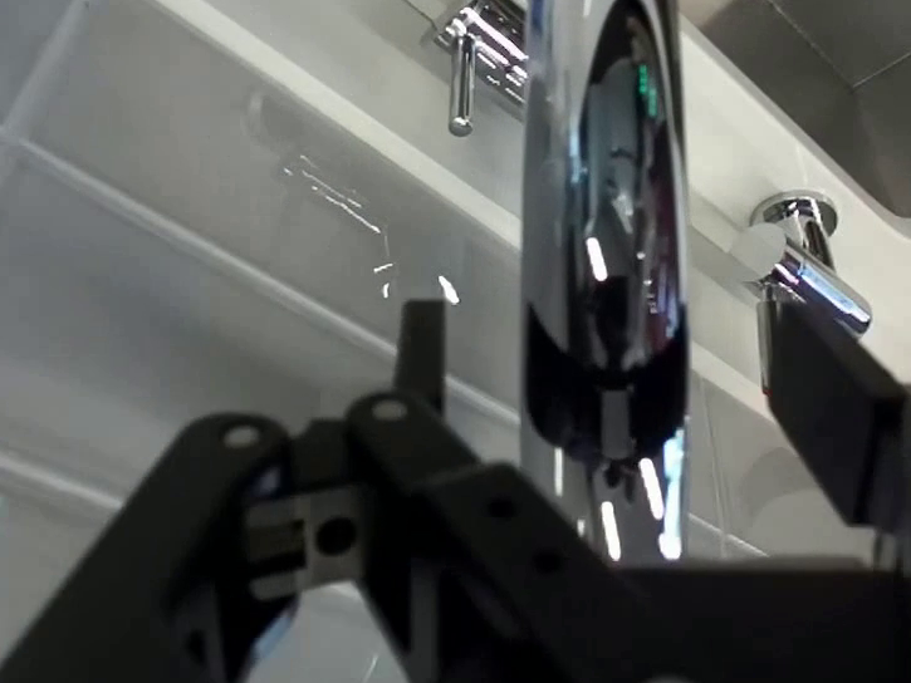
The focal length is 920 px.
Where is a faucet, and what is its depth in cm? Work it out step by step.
Location: (607, 178)
Edges: (525, 178), (685, 179)
Apparent span = √((685 - 525)² + (179 - 178)²) = 160 px
Actual span ≈ 2.7 cm
Distance = focal length × actual span / apparent span = 920 × 2.7 / 160 = 15.5 cm
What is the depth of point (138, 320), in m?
0.309
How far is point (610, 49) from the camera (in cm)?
15.8
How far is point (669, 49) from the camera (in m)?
0.164
